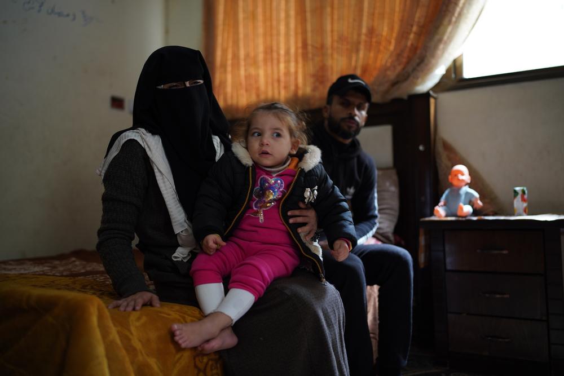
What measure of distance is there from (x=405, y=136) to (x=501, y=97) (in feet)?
1.95

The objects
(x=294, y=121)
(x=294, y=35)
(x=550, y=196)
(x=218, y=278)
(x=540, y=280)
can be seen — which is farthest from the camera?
(x=294, y=35)

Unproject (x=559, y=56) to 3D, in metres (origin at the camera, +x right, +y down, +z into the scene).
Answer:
(1.62, -0.77, 2.58)

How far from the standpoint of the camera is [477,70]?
2809mm

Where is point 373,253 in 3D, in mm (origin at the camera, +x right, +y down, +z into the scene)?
(426, 306, 2068)

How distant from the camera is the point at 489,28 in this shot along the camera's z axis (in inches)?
109

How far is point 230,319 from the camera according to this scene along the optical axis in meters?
1.15

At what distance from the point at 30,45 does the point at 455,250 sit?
111 inches

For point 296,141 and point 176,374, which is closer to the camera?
point 176,374

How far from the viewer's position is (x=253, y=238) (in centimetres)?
142

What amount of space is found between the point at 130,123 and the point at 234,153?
2.34 m

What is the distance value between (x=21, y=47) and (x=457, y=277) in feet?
9.46

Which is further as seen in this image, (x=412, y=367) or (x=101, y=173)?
(x=412, y=367)

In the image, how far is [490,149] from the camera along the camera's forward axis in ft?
8.79

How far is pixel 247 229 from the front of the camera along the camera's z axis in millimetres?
1437

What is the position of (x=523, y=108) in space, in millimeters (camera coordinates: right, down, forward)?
(1418, -468, 2598)

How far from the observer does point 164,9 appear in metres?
3.92

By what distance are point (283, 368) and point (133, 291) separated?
17.5 inches

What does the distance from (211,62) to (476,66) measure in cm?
201

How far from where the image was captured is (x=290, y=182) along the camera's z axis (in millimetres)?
1493

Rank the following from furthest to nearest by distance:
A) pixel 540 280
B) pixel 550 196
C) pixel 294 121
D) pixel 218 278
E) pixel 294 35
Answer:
pixel 294 35, pixel 550 196, pixel 540 280, pixel 294 121, pixel 218 278

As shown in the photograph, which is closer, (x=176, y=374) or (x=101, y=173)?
(x=176, y=374)

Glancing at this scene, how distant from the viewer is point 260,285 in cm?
122
